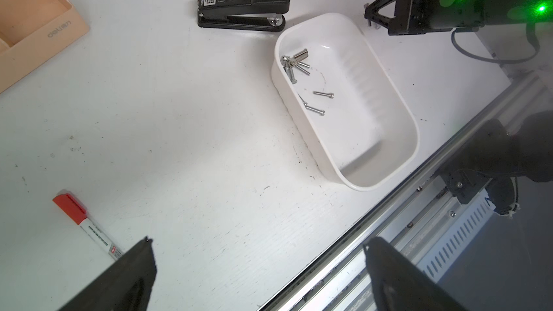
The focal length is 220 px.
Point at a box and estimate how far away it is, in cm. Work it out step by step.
Position in the image: (366, 127)
Opposite edges: (297, 128), (388, 76)
Span in pixels = sqrt((388 - 297)**2 + (128 - 76)**2) = 105 px
Actual span ~ 16.7 cm
Distance from the camera = focal length * actual span / span in pixels = 220 * 16.7 / 105 = 35.0 cm
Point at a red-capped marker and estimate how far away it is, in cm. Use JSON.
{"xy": [86, 222], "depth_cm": 26.6}
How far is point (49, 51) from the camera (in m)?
0.293
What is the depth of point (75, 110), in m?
0.296
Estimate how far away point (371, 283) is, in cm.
9.2
